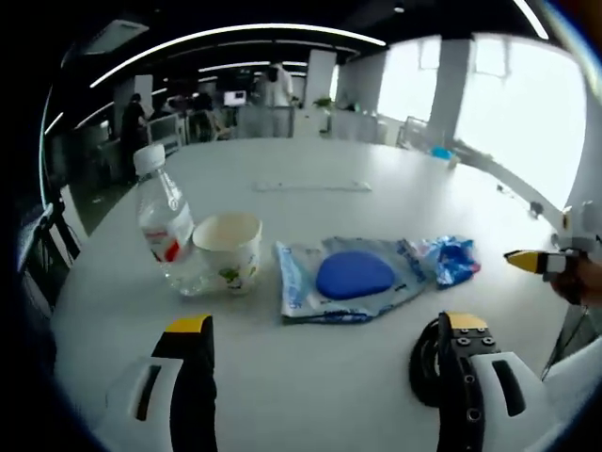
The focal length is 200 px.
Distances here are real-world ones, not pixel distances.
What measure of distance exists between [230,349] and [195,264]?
9.9 centimetres

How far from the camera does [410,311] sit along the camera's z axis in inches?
8.74

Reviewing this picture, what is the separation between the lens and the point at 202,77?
215.7 centimetres

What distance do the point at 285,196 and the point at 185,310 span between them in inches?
11.95

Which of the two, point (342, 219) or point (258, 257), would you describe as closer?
point (258, 257)

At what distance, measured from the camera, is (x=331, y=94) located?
4554 millimetres

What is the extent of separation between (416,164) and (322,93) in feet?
16.255

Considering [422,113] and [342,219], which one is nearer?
[342,219]

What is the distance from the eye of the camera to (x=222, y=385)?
129 mm

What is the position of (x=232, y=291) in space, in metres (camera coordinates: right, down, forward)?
(-0.102, 0.070, 0.211)

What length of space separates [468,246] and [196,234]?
428mm

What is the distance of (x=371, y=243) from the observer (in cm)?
30.2

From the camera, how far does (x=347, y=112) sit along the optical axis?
4.497 ft

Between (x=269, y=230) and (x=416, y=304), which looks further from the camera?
(x=269, y=230)

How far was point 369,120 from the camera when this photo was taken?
1.452 meters

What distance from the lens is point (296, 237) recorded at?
12.47 inches

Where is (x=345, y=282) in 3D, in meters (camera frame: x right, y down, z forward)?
(0.032, 0.062, 0.239)
